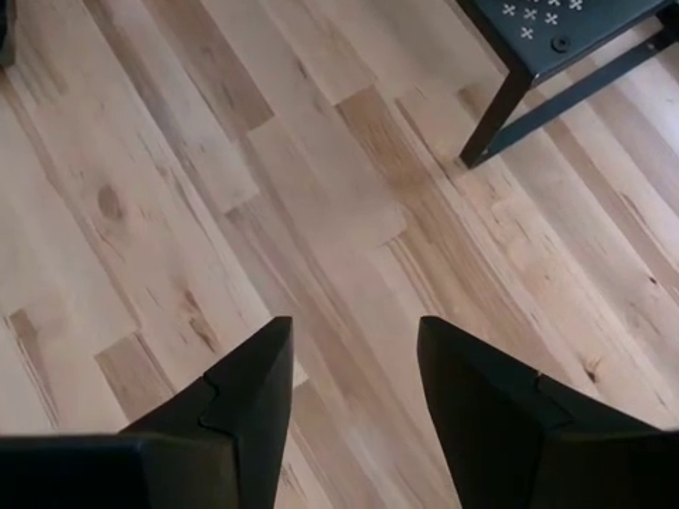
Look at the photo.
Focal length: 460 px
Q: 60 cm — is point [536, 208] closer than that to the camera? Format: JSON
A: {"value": true}
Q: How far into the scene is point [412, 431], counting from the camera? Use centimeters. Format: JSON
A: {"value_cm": 33.9}
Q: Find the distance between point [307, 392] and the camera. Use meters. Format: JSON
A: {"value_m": 0.342}
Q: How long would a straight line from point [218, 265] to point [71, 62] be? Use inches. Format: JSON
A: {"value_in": 8.8}
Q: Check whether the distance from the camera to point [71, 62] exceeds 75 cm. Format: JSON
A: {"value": false}
